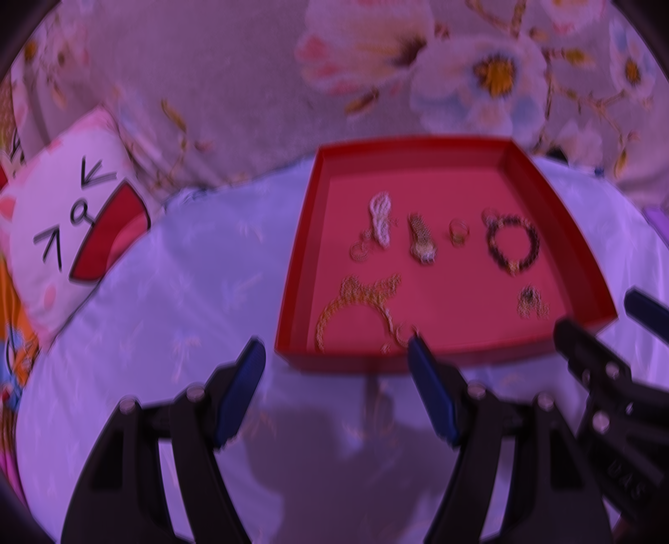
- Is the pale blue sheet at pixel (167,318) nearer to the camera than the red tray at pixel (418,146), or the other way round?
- The pale blue sheet.
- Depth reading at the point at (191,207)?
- Around 36.3 cm.
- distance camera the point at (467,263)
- Around 20.3 cm.
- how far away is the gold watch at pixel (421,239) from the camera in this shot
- Around 21.9 cm.
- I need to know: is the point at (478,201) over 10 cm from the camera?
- Yes.
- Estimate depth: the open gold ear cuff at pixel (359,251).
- Around 23.4 cm.
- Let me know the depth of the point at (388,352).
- Around 12.8 cm.
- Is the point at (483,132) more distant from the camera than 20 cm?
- Yes.
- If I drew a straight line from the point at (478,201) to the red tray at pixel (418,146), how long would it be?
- Around 9.4 cm.
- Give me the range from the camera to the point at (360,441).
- Around 13.4 cm.
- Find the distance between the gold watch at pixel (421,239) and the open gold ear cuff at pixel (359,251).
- Around 5.8 cm.
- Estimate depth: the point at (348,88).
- Around 27.9 cm.
